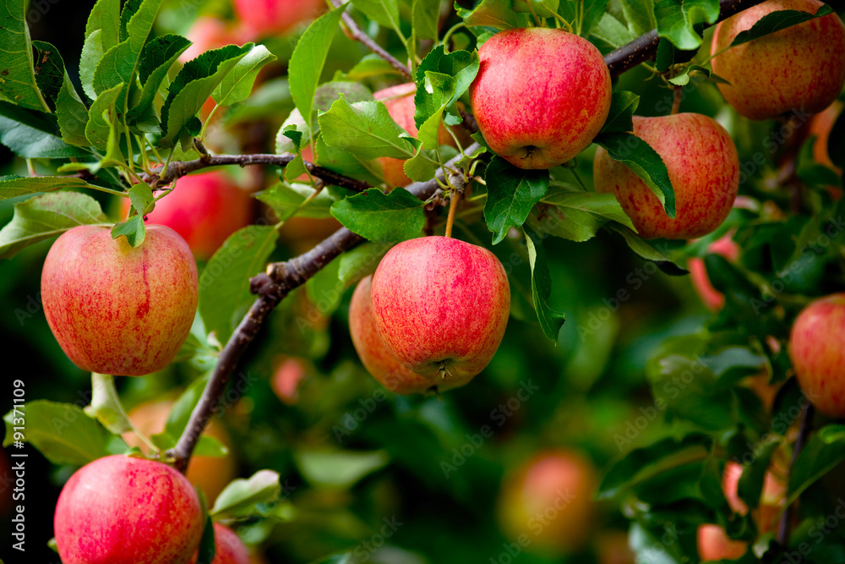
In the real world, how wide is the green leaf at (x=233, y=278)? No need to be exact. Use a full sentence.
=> The green leaf at (x=233, y=278) is roughly 3 centimeters across.
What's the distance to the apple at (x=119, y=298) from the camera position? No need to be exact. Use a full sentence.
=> The apple at (x=119, y=298) appears at a camera distance of 48 centimeters.
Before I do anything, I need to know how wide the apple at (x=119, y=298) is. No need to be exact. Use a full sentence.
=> Side to side, the width of the apple at (x=119, y=298) is about 7 centimeters.
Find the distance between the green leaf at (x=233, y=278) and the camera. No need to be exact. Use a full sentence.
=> The green leaf at (x=233, y=278) is at a depth of 60 centimeters.
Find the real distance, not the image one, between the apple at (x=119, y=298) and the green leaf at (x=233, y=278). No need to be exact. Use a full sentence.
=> The straight-line distance between the apple at (x=119, y=298) and the green leaf at (x=233, y=278) is 13 centimeters.
